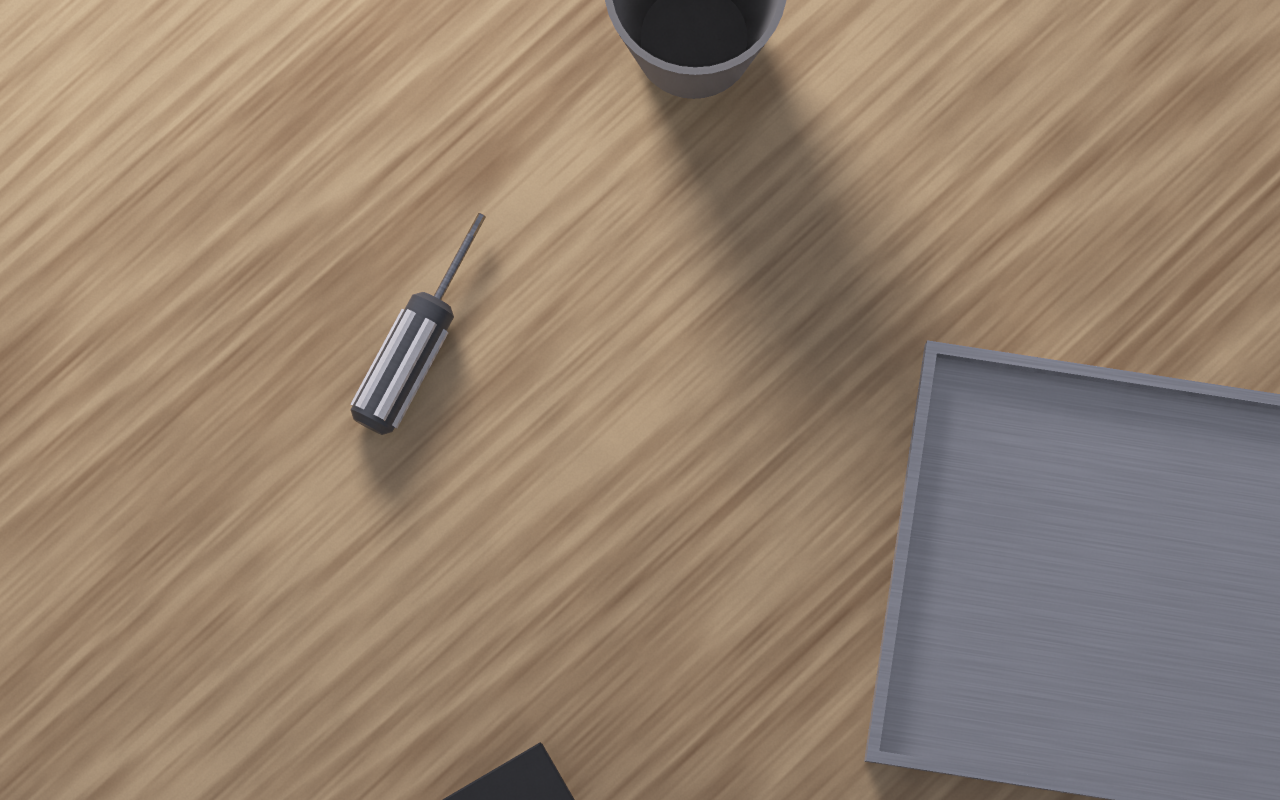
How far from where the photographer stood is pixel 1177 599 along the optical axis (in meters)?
1.27

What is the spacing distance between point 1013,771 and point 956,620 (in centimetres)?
6.6

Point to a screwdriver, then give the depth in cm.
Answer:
[408,352], 127.0 cm

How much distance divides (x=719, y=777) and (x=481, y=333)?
21.0cm

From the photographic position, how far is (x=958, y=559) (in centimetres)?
127.4

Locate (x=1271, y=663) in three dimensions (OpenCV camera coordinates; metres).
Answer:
(0.259, 0.108, 1.266)

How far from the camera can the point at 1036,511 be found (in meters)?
1.28

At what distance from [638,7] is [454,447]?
0.20 meters

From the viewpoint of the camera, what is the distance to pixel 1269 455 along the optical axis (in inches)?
50.34

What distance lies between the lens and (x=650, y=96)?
130.6cm

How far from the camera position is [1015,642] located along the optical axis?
1269 millimetres

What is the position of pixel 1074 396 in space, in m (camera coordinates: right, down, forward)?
(0.181, -0.001, 1.283)

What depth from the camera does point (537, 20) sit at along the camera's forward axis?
1311 mm

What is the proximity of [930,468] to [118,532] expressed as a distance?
33.8cm

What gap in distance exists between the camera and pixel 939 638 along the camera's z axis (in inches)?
49.97
